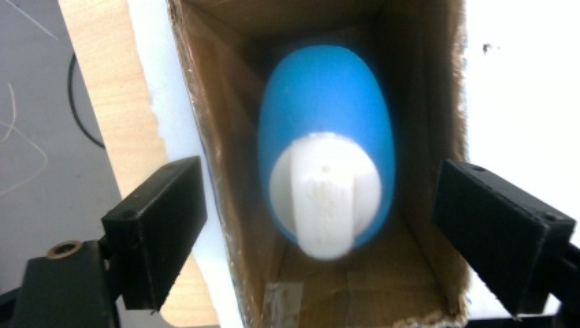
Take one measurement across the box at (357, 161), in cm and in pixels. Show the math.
True span: about 9.2 cm
Edge pixels: (210, 164), (462, 159)
Apparent span = sqrt((462 - 210)^2 + (164 - 159)^2) = 252 px
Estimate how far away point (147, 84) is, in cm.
30.0
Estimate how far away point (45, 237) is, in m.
1.182
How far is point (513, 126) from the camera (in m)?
0.249
